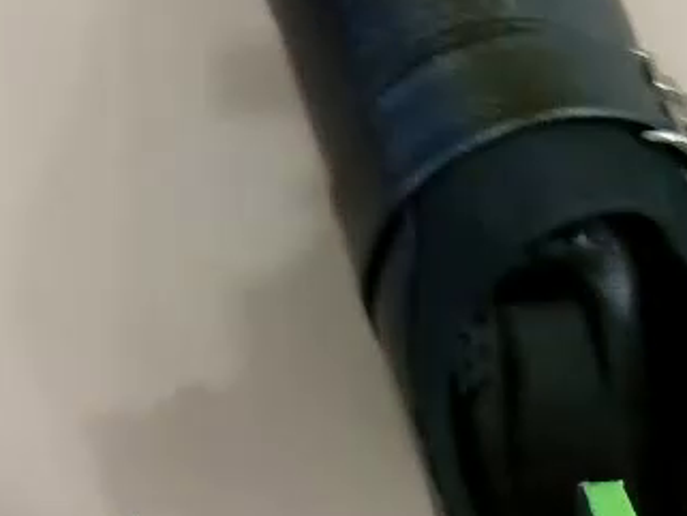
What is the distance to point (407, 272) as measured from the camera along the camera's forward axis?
131 mm

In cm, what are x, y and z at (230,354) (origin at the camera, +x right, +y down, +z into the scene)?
(-3.2, 2.7, 21.4)

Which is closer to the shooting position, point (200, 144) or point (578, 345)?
point (578, 345)

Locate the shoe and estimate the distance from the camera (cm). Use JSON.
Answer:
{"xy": [486, 116], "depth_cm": 12.7}

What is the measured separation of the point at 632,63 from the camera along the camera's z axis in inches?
5.48

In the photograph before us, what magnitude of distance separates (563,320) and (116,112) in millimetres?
130

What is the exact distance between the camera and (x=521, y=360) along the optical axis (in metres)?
0.141

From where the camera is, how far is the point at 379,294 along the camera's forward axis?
0.466 ft

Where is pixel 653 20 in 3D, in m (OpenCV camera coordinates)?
(0.090, -0.071, 0.209)

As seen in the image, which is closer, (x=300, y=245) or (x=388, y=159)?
(x=388, y=159)

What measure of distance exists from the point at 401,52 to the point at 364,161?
2.1 cm

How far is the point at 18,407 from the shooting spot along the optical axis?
0.212m

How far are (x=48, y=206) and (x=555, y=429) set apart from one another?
14.5cm

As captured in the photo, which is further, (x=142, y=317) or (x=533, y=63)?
(x=142, y=317)

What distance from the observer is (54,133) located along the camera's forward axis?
7.93 inches

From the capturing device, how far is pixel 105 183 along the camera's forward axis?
20.5 centimetres

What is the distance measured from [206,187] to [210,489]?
88 millimetres

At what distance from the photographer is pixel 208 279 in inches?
8.30
